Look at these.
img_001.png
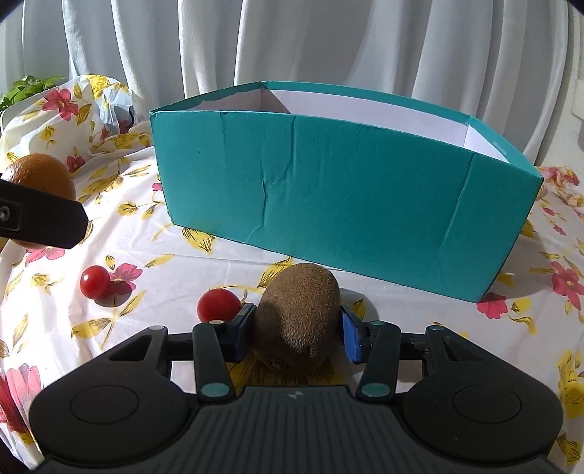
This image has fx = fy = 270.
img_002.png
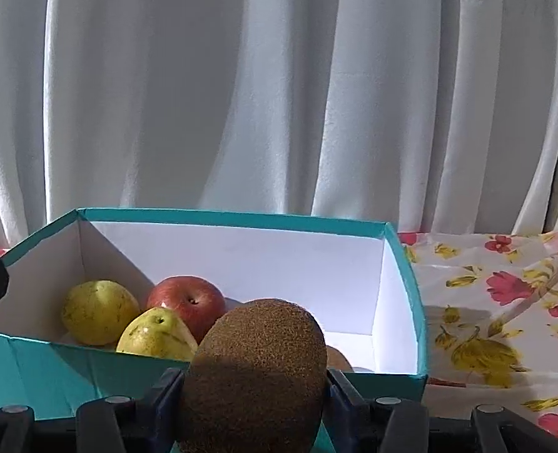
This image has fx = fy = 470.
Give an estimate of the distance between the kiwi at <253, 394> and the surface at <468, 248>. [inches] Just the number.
22.1
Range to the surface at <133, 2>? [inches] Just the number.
18.5
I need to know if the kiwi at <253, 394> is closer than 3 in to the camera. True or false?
False
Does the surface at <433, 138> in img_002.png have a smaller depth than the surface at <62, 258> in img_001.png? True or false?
False
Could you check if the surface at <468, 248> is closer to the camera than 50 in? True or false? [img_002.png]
True
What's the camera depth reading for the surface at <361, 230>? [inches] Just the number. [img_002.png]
15.0
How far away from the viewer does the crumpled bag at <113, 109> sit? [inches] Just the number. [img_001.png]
17.2
